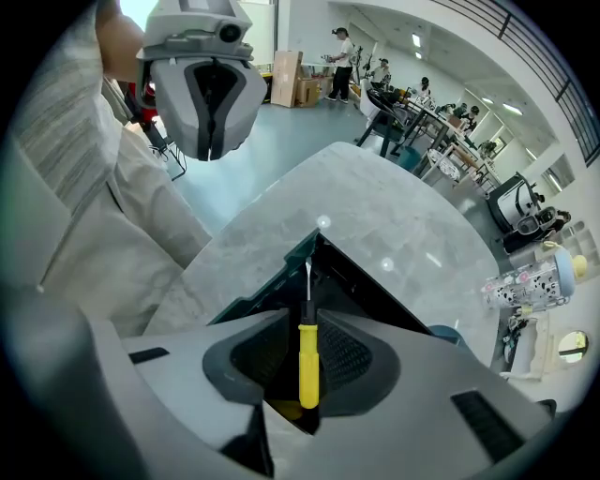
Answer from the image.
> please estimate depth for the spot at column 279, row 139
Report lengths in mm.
The spot at column 279, row 139 sits about 1403 millimetres away.
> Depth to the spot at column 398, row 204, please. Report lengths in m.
I'd say 0.239 metres.
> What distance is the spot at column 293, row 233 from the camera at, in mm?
It's about 201 millimetres away.
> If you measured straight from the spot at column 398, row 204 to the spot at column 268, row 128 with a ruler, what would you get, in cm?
About 194.3 centimetres apart.
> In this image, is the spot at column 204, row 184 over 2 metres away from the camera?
No.
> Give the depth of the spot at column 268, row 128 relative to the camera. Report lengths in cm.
Depth: 149.3 centimetres.
